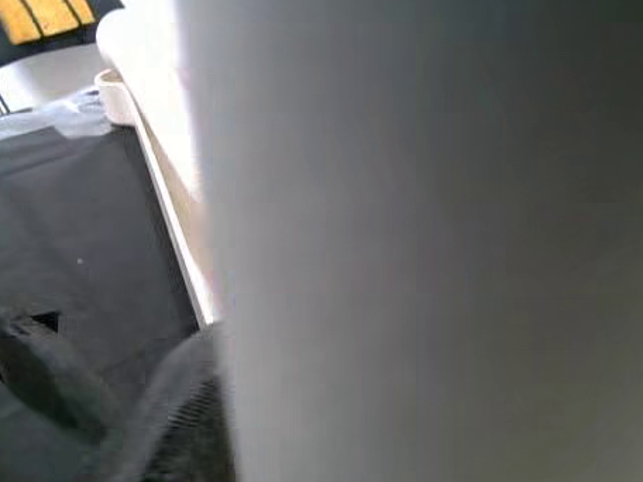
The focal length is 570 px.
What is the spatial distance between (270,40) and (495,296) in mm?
30

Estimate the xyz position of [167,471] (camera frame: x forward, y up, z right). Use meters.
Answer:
(0.063, -0.026, -0.017)

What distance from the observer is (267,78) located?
1.89 inches

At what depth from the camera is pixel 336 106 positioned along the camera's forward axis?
0.161ft

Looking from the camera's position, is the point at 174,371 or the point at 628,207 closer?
the point at 628,207

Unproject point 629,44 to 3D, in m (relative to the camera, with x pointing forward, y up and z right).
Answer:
(0.045, 0.015, 0.024)

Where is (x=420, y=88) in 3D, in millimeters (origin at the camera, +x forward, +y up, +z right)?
(48, 13, 8)

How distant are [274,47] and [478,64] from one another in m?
0.017

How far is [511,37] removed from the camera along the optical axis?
46 millimetres

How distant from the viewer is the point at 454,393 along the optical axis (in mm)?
58

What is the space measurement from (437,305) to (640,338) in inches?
0.77

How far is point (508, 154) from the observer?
1.92 inches

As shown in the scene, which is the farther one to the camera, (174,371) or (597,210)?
(174,371)

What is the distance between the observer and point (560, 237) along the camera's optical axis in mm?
51

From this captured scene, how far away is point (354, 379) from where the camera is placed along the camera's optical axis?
6.0 centimetres

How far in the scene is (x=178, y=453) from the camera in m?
0.065

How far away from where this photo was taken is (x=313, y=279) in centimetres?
5.6

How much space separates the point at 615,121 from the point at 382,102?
0.063 feet

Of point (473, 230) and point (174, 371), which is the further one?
point (174, 371)
